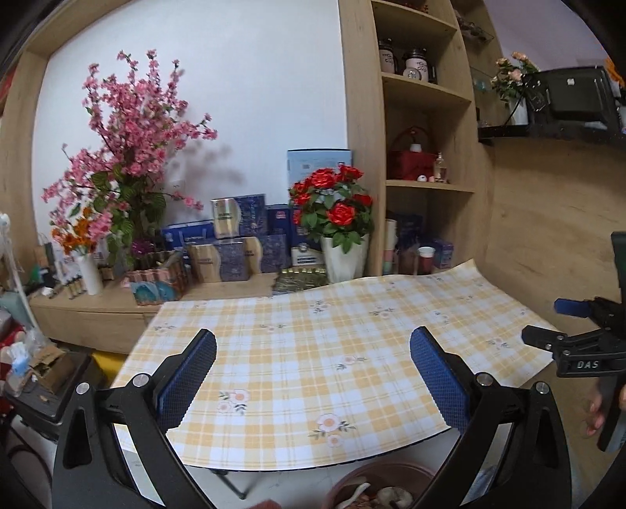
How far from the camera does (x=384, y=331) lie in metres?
0.574

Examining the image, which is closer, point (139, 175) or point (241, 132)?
point (139, 175)

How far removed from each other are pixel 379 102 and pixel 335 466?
0.897 m

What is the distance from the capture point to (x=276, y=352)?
0.516m

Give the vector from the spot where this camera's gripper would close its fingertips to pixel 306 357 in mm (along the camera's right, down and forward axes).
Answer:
(-10, 178, 372)

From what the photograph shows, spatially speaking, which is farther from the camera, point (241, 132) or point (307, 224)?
point (241, 132)

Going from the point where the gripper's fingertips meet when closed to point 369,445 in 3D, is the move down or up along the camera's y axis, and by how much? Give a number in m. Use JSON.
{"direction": "down", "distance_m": 0.256}

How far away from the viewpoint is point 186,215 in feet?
3.386

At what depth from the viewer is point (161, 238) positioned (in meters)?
0.937

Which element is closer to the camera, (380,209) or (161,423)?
(161,423)

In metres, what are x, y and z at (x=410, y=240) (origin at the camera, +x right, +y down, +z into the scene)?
(0.482, -0.097, 1.107)

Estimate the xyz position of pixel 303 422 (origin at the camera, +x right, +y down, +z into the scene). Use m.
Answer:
(-0.014, 0.274, 0.342)

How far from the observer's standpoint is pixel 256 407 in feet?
1.216

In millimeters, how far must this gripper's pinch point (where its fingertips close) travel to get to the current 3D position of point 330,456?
302

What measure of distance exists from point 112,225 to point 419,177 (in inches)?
54.42

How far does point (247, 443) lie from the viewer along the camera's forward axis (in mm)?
295

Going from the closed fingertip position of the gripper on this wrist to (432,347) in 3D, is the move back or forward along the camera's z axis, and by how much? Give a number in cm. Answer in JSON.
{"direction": "back", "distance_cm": 4.3}

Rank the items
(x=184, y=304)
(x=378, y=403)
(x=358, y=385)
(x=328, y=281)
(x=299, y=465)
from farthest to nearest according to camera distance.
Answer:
1. (x=328, y=281)
2. (x=184, y=304)
3. (x=358, y=385)
4. (x=378, y=403)
5. (x=299, y=465)

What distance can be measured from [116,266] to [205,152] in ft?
2.504

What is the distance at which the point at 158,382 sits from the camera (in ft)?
0.208

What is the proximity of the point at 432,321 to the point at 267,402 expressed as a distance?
18.60 inches

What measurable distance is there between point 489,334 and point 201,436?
70.3 centimetres

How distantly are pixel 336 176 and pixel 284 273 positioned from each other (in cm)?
45.6

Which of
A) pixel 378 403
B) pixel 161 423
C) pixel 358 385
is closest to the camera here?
pixel 161 423

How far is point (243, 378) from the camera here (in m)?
0.438

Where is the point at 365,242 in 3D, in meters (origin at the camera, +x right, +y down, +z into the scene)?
(0.187, -0.063, 0.826)

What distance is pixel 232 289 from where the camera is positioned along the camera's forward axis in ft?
2.890
